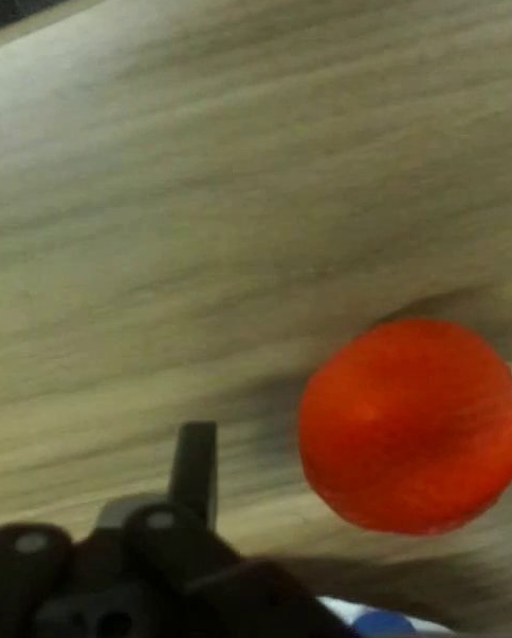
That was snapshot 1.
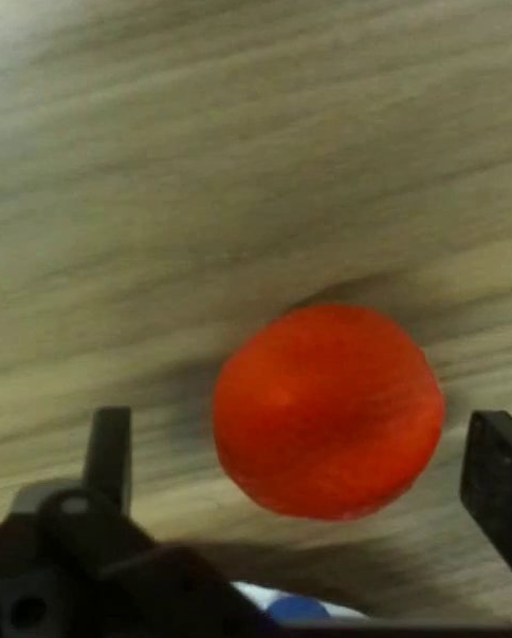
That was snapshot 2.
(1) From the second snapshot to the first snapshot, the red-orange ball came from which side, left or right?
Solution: Left.
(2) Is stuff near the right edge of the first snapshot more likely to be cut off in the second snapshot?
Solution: No.
